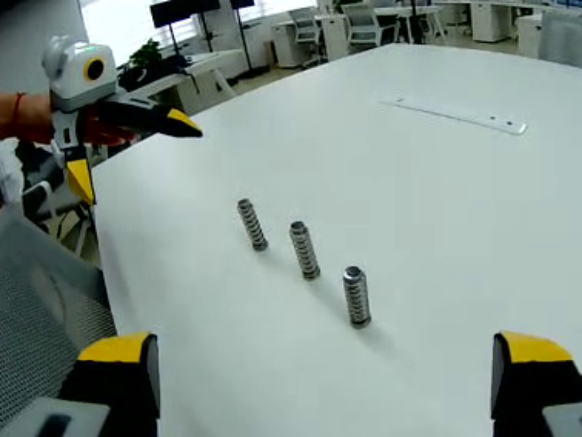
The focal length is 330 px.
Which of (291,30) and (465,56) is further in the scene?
(291,30)

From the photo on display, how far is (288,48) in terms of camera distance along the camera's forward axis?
14.336 feet

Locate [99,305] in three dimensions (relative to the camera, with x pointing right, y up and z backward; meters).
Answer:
(-0.249, -0.116, -0.357)

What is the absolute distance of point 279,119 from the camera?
66.5 centimetres

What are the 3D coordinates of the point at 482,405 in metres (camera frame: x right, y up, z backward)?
(0.120, -0.128, -0.160)

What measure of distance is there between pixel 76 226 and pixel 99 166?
1.680 meters

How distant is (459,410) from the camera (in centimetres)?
16.4

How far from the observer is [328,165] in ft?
1.492

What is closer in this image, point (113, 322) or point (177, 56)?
point (113, 322)

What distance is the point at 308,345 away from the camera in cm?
24.0

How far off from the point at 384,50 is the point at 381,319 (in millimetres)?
1160

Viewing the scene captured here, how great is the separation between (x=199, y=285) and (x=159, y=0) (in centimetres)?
479.5

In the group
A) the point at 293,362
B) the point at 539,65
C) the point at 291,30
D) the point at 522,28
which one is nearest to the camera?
the point at 293,362

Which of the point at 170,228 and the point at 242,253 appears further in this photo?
the point at 170,228

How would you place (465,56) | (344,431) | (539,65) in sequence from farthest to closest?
(465,56) → (539,65) → (344,431)

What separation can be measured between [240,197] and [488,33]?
18.477 feet

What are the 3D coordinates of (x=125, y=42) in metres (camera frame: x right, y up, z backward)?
(-2.352, 2.315, -3.553)

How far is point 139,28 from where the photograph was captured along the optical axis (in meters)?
3.574

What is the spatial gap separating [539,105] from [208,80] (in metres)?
2.911

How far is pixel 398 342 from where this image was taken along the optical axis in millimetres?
221

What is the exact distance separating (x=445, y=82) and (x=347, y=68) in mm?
375

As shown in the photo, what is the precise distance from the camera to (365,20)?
3.191 m

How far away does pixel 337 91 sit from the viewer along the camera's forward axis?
2.429 feet
